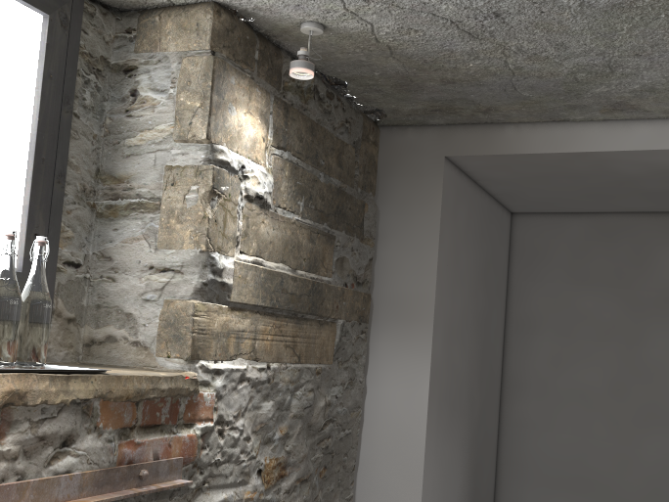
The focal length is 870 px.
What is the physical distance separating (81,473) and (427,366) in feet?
6.10

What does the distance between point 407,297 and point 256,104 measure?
1239 millimetres

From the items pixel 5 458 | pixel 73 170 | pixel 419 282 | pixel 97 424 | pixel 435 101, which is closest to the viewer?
pixel 5 458

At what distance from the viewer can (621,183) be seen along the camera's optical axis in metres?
3.95

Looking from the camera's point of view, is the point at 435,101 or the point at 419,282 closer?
the point at 435,101

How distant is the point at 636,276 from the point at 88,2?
3.19 meters

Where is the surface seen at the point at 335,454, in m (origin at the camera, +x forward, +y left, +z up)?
(3.39, -0.01, -0.80)

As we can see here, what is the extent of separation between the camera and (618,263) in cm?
463

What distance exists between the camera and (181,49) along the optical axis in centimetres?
258

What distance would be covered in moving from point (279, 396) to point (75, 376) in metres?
1.05

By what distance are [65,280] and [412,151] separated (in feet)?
5.64

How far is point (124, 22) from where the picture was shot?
8.81 feet

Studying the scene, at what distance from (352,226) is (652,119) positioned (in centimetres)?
124

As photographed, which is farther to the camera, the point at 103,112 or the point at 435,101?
the point at 435,101

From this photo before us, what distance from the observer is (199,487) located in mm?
2482

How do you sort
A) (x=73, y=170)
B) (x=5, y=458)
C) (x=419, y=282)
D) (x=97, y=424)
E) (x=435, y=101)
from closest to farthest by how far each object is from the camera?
(x=5, y=458)
(x=97, y=424)
(x=73, y=170)
(x=435, y=101)
(x=419, y=282)

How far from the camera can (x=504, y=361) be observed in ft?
15.8

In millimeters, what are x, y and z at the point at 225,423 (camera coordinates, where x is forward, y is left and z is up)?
(2595, 326, -515)

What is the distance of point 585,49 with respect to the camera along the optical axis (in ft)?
8.79

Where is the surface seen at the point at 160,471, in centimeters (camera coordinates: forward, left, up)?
(226, 45, -57)

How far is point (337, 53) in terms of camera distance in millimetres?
2913

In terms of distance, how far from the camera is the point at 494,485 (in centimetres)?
472

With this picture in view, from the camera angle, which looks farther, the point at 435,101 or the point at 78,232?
the point at 435,101
